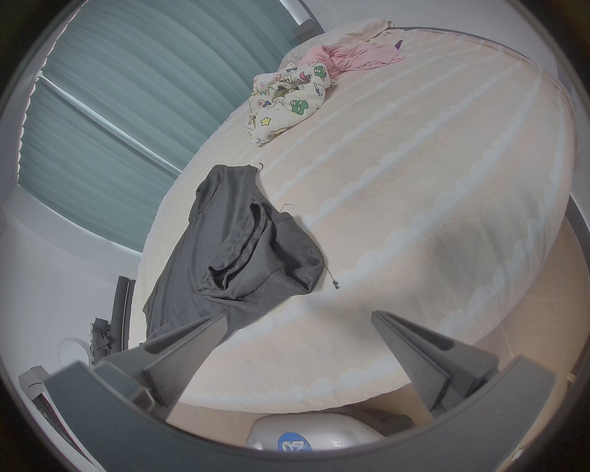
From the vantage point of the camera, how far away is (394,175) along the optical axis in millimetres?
139

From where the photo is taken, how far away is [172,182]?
1438mm

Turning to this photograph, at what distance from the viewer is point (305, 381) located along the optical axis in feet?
0.37

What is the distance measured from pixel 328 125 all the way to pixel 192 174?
0.79 meters

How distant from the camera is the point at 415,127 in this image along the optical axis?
0.14 meters

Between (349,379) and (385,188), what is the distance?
17.4cm

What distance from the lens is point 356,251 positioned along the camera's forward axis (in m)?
0.14

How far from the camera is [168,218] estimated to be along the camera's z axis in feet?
2.18

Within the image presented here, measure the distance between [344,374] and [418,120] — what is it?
0.29 m

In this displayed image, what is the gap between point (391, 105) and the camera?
0.576ft

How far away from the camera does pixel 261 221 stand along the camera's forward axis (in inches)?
8.47

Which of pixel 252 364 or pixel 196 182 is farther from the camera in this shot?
pixel 196 182

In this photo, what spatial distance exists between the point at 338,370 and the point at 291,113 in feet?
1.31

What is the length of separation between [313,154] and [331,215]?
4.53 inches

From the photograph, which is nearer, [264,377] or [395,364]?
[395,364]

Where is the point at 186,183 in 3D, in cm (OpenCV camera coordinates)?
(-56.8, -27.5, 71.5)

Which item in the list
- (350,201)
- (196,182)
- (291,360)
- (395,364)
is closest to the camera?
(395,364)

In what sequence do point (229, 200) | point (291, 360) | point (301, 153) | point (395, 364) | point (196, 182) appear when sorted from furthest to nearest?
point (196, 182)
point (229, 200)
point (301, 153)
point (291, 360)
point (395, 364)

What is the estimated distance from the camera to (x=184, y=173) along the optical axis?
3.095 ft

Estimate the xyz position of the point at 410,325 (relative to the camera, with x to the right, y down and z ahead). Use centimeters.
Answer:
(5.6, 4.3, 6.0)

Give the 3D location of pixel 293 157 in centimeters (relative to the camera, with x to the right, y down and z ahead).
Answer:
(-0.2, -12.8, 24.6)

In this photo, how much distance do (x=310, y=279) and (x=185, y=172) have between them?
1233mm

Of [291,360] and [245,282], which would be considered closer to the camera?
[291,360]
